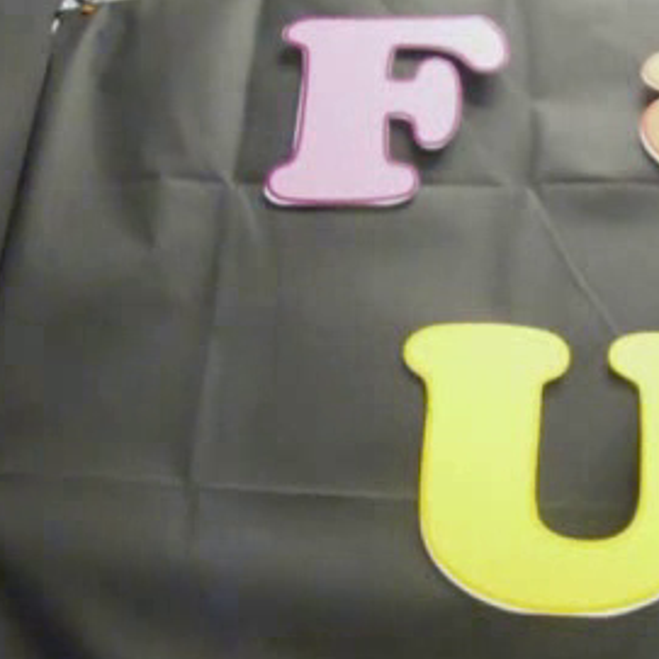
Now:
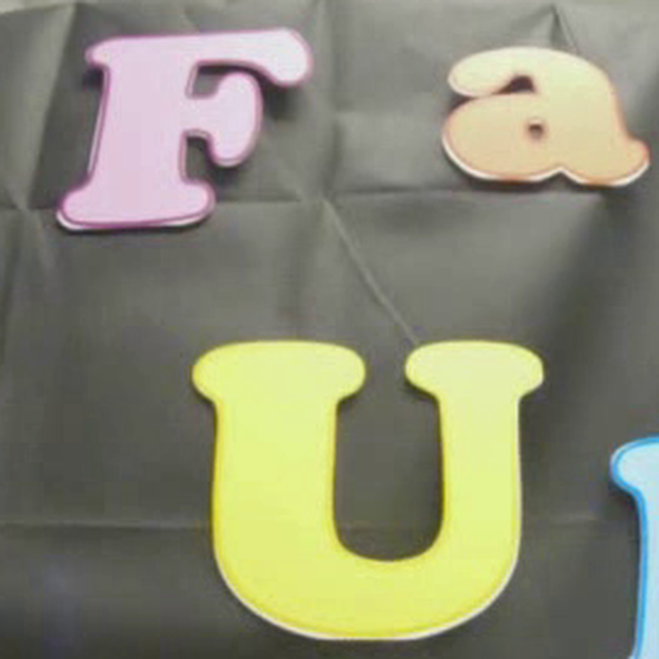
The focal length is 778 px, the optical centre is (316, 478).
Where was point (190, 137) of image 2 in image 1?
[393, 119]
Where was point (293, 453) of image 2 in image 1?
[499, 432]
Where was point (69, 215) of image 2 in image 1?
[275, 190]
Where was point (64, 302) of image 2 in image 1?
[273, 275]
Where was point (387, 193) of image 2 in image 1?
[587, 183]
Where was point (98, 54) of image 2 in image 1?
[294, 34]
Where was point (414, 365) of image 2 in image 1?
[616, 353]
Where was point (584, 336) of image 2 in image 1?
out of view
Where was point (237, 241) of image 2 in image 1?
[442, 223]
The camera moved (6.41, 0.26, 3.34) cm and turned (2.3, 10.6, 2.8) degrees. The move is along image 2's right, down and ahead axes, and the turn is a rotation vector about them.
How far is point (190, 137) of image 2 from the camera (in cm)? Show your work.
Match in image 1: (393, 119)
Lens distortion: too large to triangulate
Depth ≈ 88.8 cm
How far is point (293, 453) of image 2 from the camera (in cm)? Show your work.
Match in image 1: (499, 432)
Lens distortion: too large to triangulate
Depth ≈ 77.3 cm
